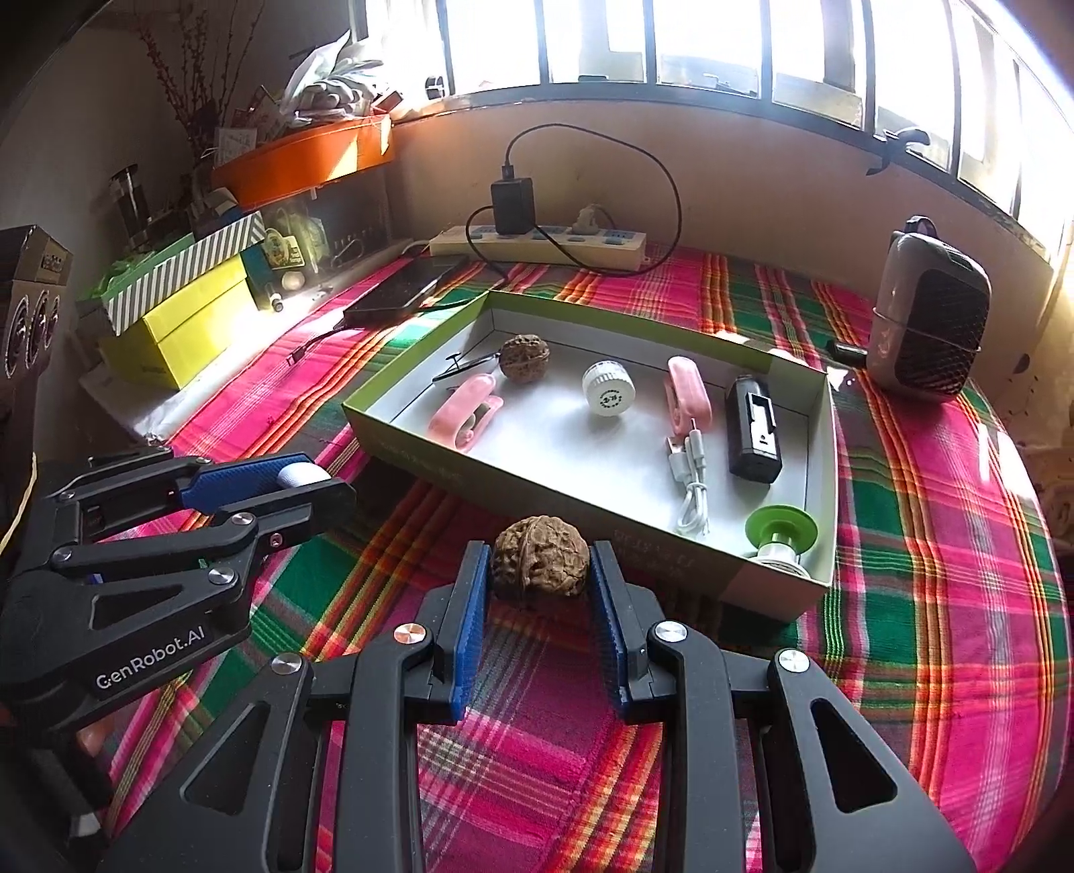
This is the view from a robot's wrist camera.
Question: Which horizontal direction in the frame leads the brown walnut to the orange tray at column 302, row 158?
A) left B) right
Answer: A

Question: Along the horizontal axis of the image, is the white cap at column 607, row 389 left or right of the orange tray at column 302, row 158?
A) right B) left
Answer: A

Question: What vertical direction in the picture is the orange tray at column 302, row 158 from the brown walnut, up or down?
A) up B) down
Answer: A

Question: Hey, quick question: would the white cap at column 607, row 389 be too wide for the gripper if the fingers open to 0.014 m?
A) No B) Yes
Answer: B

